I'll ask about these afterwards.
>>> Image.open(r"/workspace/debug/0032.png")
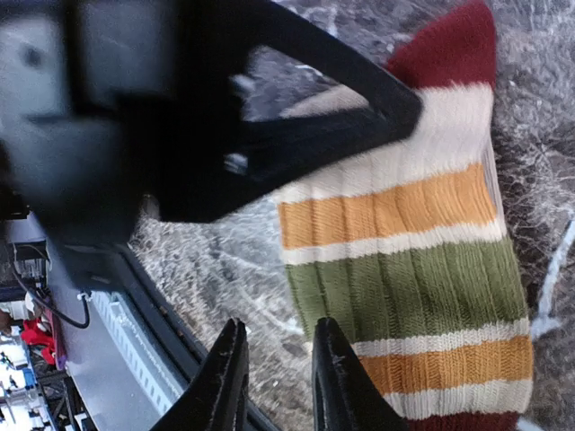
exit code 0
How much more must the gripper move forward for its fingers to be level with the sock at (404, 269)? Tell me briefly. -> 2.7 centimetres along the approach axis.
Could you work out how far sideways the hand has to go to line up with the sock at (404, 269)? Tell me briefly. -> Probably 4.4 centimetres right.
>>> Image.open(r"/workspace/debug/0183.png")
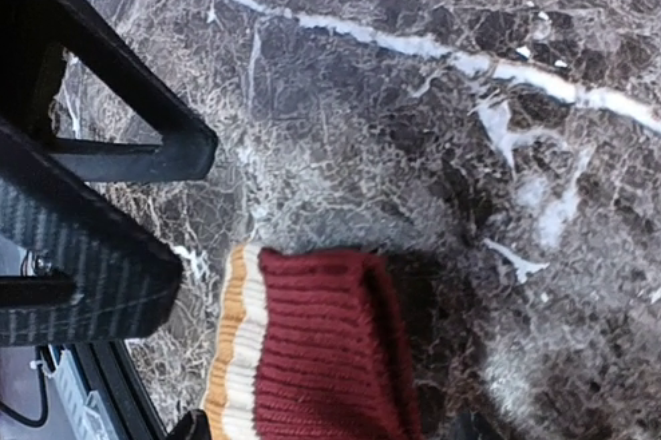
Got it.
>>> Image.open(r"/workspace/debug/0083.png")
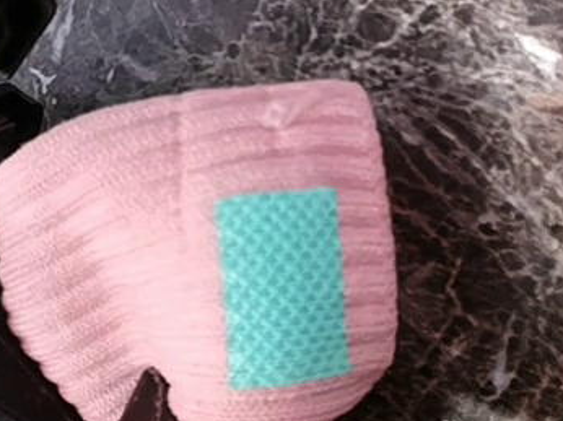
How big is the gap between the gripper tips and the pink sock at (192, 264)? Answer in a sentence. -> That's about 2.6 centimetres.
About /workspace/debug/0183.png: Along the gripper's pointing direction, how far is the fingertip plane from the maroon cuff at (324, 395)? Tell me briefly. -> 1.9 centimetres along the approach axis.
